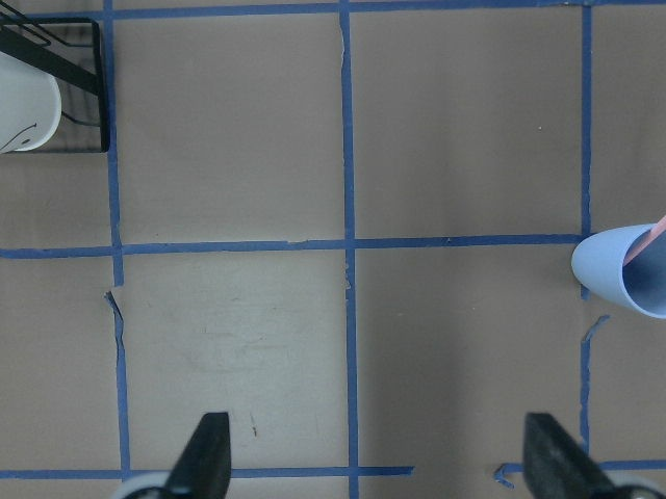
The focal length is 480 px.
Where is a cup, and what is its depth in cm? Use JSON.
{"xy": [635, 285], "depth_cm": 46.8}
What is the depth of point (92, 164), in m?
0.493
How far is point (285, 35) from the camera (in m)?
0.485
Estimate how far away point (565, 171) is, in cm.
48.8
